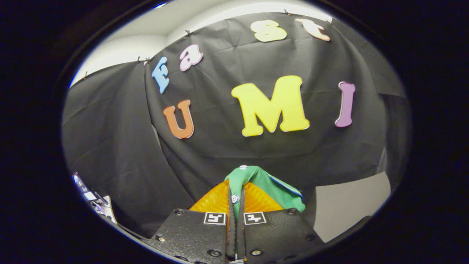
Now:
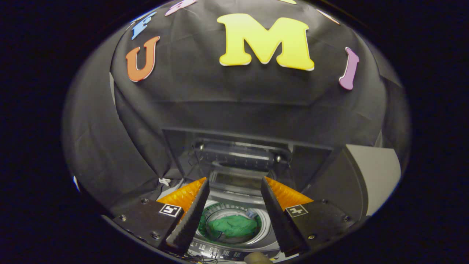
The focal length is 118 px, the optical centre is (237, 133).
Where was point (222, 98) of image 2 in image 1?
[248, 156]
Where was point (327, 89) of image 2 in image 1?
[326, 133]
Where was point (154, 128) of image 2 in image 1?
[199, 172]
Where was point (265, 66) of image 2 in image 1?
[273, 133]
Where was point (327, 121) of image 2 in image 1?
[329, 158]
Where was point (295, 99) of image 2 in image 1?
[299, 151]
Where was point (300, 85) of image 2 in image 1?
[301, 140]
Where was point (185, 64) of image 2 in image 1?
[218, 133]
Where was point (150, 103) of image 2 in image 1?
[194, 156]
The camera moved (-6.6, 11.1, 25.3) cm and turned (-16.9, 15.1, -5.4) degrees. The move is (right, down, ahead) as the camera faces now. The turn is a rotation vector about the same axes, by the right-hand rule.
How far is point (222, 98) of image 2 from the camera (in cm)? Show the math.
In image 1: (248, 156)
Lens distortion: too large to triangulate
Depth ≈ 47.1 cm
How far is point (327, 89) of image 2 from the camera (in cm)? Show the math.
In image 1: (326, 133)
Lens distortion: too large to triangulate
Depth ≈ 37.8 cm
